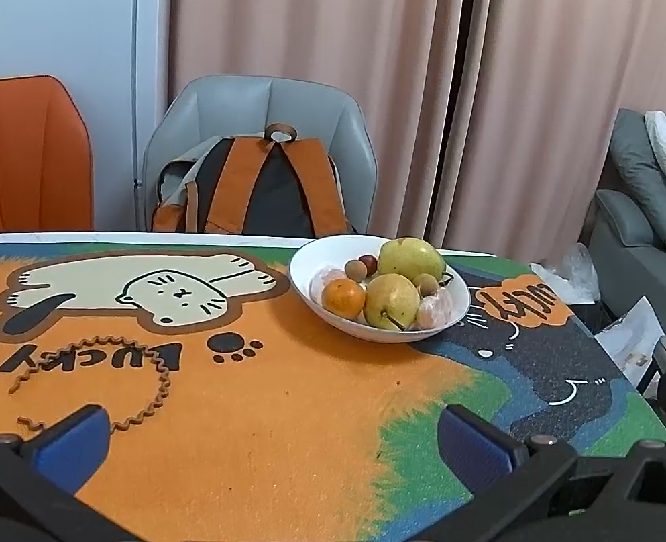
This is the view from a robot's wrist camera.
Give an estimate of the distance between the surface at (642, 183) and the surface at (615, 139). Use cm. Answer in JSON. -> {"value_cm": 23.7}
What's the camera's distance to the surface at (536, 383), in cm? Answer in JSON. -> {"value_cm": 48.6}
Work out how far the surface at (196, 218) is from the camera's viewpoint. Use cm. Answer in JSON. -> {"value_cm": 84.5}
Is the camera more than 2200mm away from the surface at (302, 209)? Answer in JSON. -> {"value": false}
